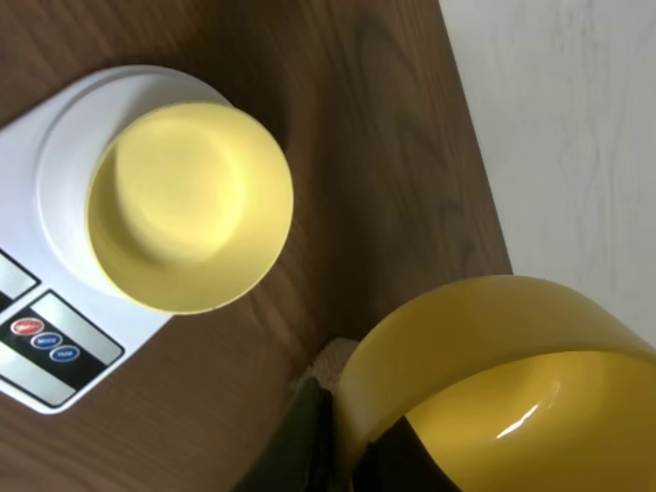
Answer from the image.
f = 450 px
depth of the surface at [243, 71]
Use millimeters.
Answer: about 328 millimeters
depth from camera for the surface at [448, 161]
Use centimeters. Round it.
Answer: about 53 centimeters
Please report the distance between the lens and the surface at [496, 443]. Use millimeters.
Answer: about 101 millimeters
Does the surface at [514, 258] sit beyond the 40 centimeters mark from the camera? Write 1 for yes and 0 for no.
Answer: 1
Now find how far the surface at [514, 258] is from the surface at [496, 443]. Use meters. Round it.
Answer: about 0.66 meters
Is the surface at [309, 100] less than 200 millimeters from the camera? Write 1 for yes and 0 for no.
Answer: 0
